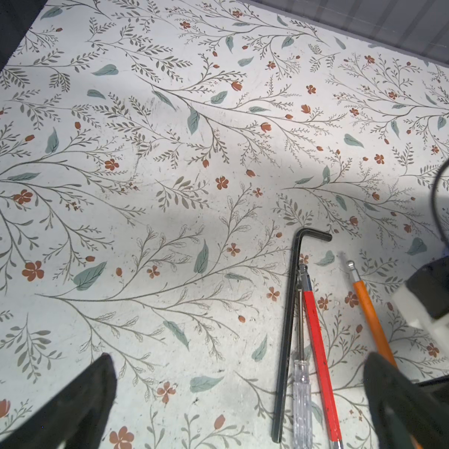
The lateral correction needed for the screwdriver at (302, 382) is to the right.
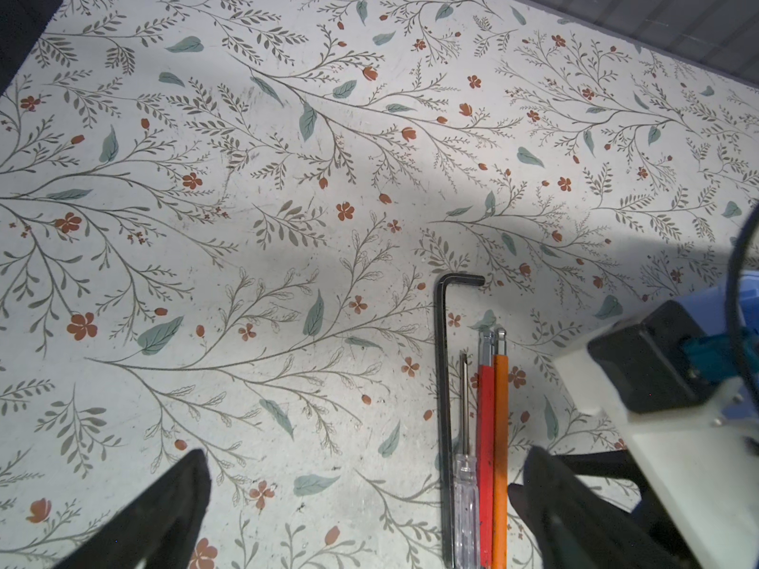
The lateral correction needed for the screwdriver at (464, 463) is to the right.
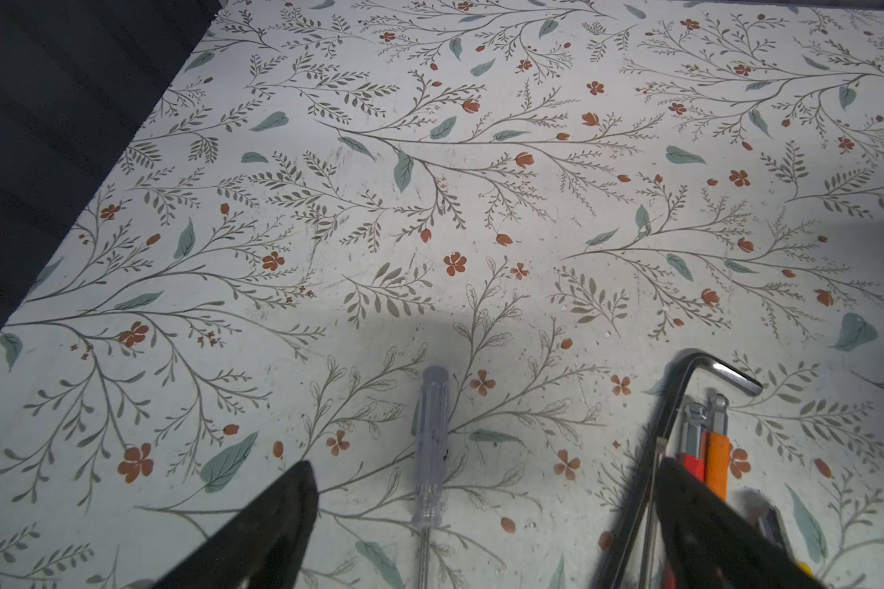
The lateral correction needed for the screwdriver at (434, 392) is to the left.
